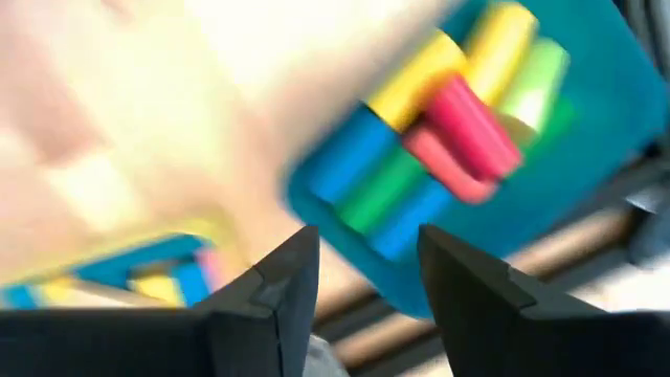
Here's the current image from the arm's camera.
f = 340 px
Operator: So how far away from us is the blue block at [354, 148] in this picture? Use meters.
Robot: 0.210 m
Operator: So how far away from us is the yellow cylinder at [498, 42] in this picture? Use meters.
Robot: 0.199 m
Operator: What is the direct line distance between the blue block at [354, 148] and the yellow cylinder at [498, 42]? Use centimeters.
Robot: 10.5 cm
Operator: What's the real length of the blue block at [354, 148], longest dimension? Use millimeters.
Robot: 61 mm
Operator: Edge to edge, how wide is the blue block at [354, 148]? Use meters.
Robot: 0.034 m
